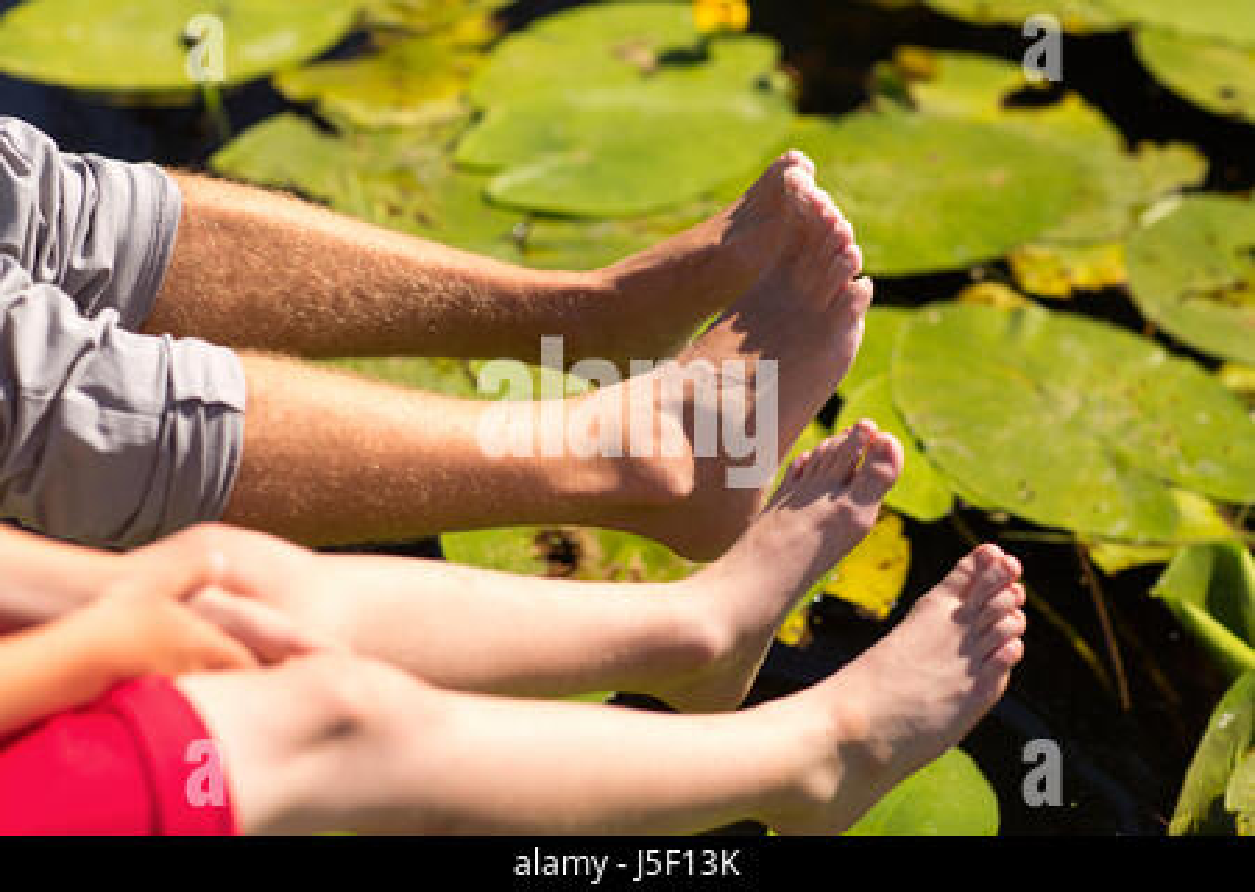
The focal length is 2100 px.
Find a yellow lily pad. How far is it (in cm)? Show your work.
Pixel: (1066, 268)
Endpoints: (1013, 271), (1122, 266)
Size in pixels = √((1122 − 1013)² + (271 − 266)²) = 109 px
Actual size ≈ 8.4 cm
Distance from the camera = focal length × actual size ÷ size in pixels = 2100 × 8.4 ÷ 109 = 161.8 cm
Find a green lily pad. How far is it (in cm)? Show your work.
Pixel: (623, 149)
Endpoints: (461, 163), (787, 129)
Size in pixels = √((787 − 461)² + (163 − 129)²) = 328 px
Actual size ≈ 26.9 cm
Distance from the camera = focal length × actual size ÷ size in pixels = 2100 × 26.9 ÷ 328 = 172.2 cm
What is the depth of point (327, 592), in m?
1.006
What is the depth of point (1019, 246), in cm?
162.9
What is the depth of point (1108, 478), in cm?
140.5
